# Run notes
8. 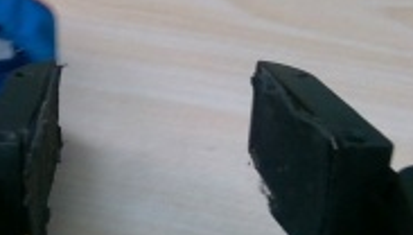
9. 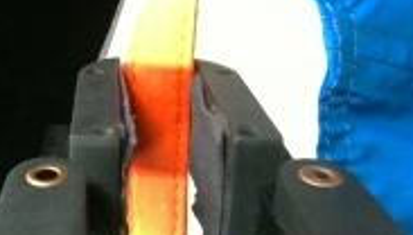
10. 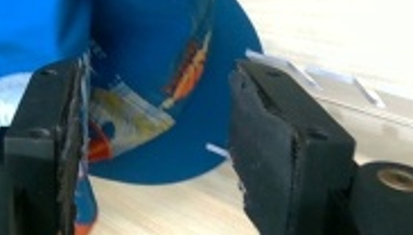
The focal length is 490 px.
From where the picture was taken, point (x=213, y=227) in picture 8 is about 173 millimeters away.
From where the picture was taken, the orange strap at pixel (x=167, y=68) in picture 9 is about 104 millimeters away.
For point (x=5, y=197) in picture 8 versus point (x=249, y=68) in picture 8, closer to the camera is point (x=5, y=197) in picture 8.
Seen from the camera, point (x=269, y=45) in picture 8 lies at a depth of 218 millimeters.
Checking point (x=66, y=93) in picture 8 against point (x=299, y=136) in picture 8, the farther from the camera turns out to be point (x=66, y=93) in picture 8.
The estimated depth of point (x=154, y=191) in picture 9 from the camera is 112 millimeters.
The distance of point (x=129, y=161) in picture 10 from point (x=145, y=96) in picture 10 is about 72 millimeters.
